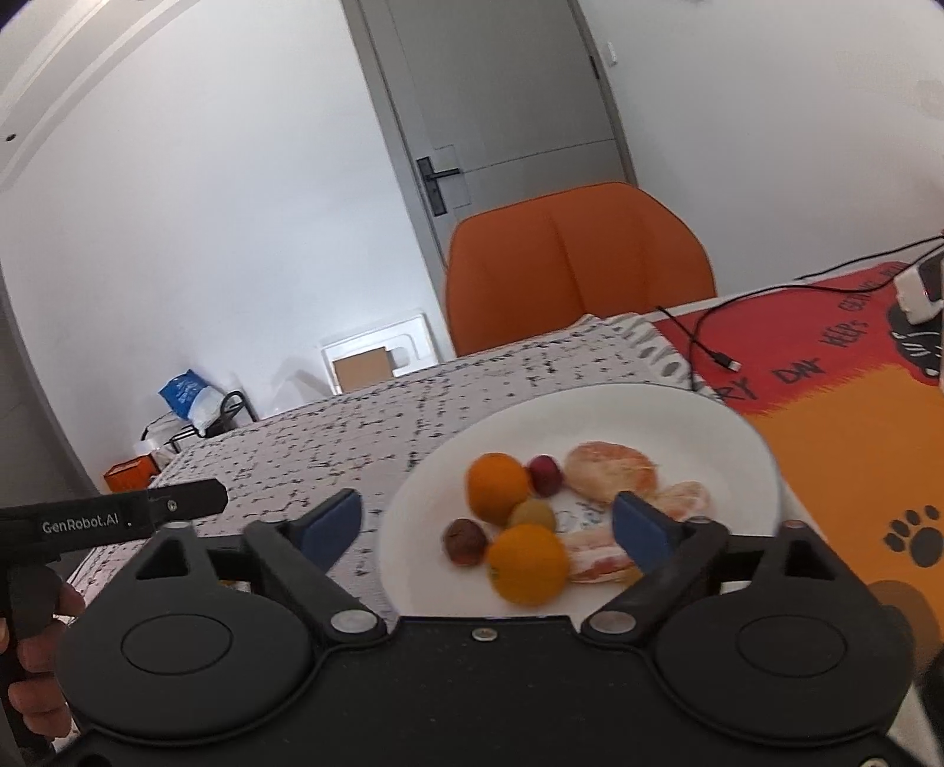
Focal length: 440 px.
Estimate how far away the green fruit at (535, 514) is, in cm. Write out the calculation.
True size ≈ 2.1 cm
Edge pixels: (513, 512), (554, 516)
Apparent size = √((554 − 513)² + (516 − 512)²) = 41 px
Distance from the camera = focal length × true size / apparent size = 440 × 2.1 / 41 = 22.5 cm
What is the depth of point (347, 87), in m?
1.337
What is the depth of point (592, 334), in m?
0.468
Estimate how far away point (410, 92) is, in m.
1.360
